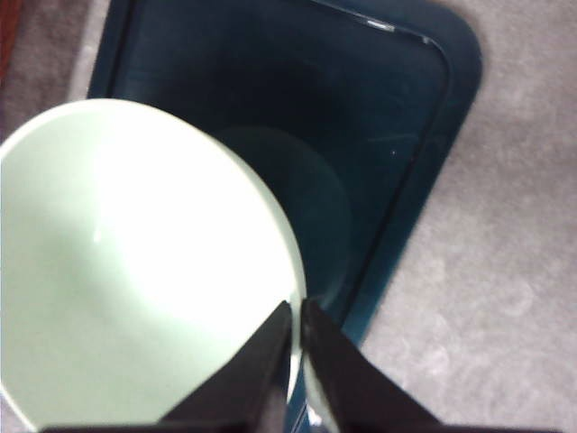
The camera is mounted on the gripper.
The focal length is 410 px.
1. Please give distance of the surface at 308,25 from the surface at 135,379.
around 6.2 in
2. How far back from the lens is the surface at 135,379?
around 6.5 in
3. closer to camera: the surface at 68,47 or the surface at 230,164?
the surface at 230,164
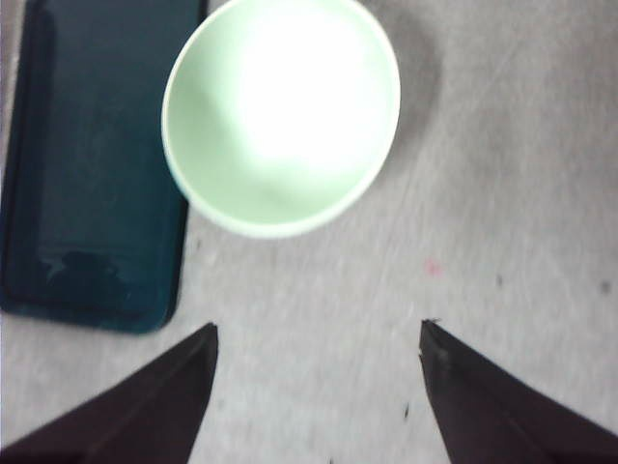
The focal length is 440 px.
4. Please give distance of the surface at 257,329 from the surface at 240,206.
around 3.4 in
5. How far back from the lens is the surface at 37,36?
around 13.9 in
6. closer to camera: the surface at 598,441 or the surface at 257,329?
the surface at 598,441
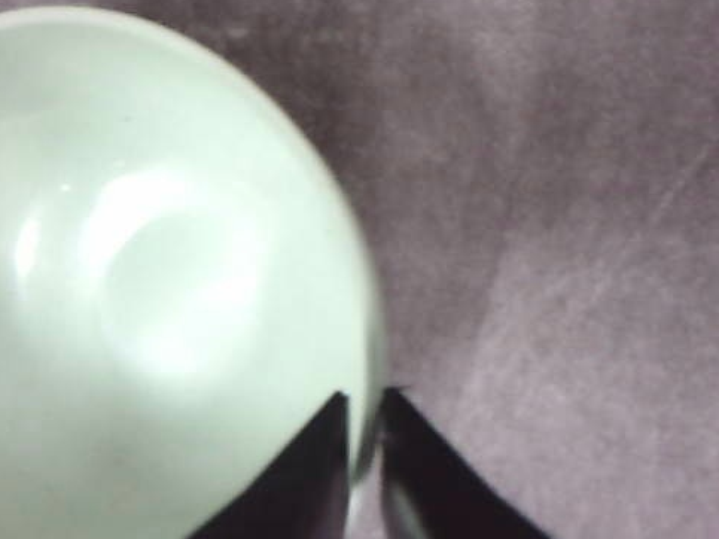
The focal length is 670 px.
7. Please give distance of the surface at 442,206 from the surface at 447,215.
around 0.1 in
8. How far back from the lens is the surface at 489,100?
around 6.4 in
